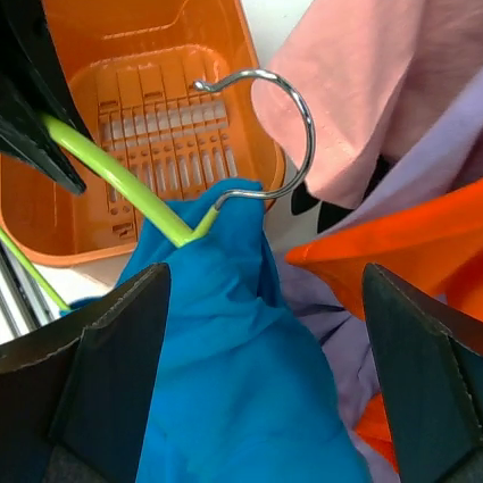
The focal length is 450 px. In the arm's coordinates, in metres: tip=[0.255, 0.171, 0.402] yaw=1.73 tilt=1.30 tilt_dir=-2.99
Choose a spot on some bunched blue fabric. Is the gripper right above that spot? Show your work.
Bunched blue fabric: pixel (231, 358)
Where the gripper would land: (265, 305)
Error right in the picture: about -0.015 m
Error up in the picture: about -0.021 m
Picture right, in the arm's axes = (cos(yaw), sin(yaw)) = (cos(1.73), sin(1.73)) = (-0.159, 0.987)
Picture up, in the arm's axes = (-sin(yaw), cos(yaw)) = (-0.987, -0.159)
Move = error right * picture right + error up * picture up = -0.015 * (-0.159, 0.987) + (-0.021) * (-0.987, -0.159) = (0.023, -0.011) m
Goal = tip + move = (0.255, 0.171) + (0.023, -0.011) = (0.278, 0.160) m
Length of the move = sqrt(0.023^2 + (-0.011)^2) = 0.025 m
Lined up (within 0.02 m)? 0.025 >= 0.02, so no
